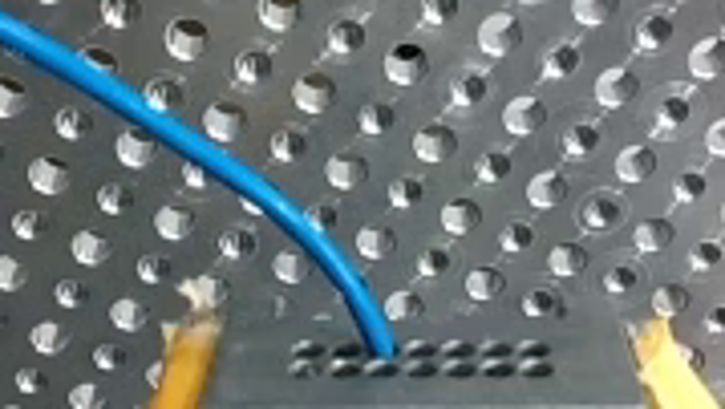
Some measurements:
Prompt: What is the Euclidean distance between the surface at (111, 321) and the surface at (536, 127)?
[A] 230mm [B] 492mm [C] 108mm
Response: [C]

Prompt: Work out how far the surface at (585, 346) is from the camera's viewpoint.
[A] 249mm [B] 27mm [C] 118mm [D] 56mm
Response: [C]

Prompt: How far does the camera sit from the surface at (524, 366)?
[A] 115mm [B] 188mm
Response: [A]

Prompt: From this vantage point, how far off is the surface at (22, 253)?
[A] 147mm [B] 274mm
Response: [B]

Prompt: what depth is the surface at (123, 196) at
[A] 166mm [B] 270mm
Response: [B]

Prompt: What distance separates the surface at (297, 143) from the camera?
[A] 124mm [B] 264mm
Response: [B]

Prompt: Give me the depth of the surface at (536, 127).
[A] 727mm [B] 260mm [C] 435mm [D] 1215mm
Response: [B]

